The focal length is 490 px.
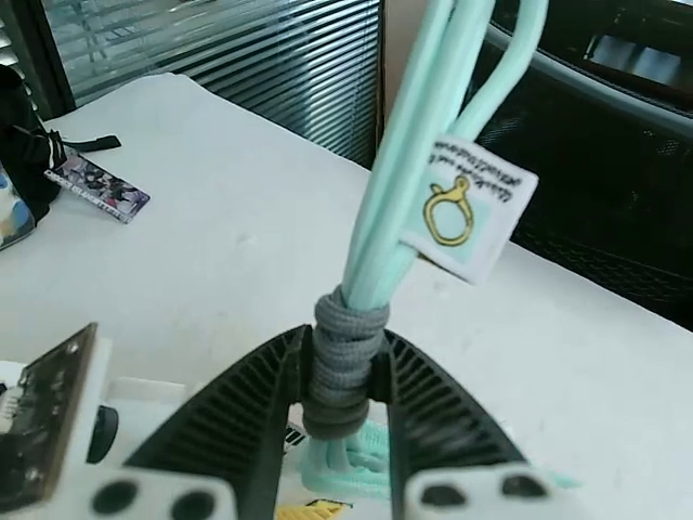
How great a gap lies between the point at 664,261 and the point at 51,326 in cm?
74.5

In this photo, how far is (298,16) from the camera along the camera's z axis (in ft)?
3.52

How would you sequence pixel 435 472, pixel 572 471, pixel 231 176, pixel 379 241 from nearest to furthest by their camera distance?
1. pixel 435 472
2. pixel 379 241
3. pixel 572 471
4. pixel 231 176

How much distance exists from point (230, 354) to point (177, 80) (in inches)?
20.58

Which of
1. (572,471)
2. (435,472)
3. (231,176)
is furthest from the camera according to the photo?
(231,176)

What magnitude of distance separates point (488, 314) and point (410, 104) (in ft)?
1.49

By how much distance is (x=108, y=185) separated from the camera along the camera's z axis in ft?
1.90

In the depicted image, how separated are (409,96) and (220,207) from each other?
527 mm

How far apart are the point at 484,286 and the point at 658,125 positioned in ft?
0.79

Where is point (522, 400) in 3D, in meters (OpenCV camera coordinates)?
(0.159, 0.134, 0.468)

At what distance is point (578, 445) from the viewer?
1.455 ft

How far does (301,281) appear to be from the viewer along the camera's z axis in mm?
537

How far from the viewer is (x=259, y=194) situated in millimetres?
626

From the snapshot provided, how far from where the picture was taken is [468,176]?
108 millimetres

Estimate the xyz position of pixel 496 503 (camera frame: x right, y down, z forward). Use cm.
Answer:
(2.1, 3.7, 7.4)

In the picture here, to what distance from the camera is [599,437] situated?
45.1cm

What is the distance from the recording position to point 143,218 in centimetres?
57.8

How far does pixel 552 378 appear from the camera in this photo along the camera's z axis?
1.598 ft

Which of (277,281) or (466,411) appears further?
(277,281)

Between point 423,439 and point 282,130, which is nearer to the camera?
point 423,439

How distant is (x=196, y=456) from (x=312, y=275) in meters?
0.46

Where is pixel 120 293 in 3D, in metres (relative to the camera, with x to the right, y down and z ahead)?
(-0.243, 0.034, 0.505)
